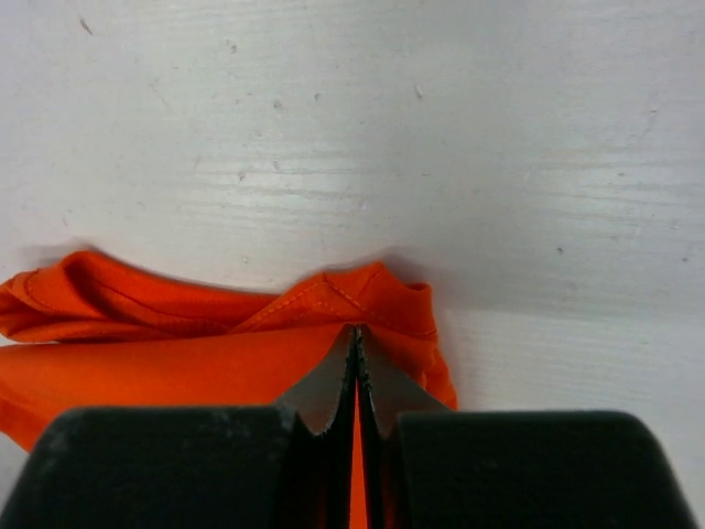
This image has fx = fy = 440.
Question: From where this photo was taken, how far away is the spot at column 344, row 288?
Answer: 15.6 cm.

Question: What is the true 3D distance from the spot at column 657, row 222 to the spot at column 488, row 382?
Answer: 8.3 cm.

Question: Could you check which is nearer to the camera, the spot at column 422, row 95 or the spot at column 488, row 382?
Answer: The spot at column 422, row 95.

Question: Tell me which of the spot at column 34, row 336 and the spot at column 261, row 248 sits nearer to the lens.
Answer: The spot at column 261, row 248.

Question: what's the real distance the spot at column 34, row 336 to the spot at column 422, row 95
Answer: 19.0 cm.

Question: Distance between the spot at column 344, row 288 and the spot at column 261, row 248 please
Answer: 3.5 cm.

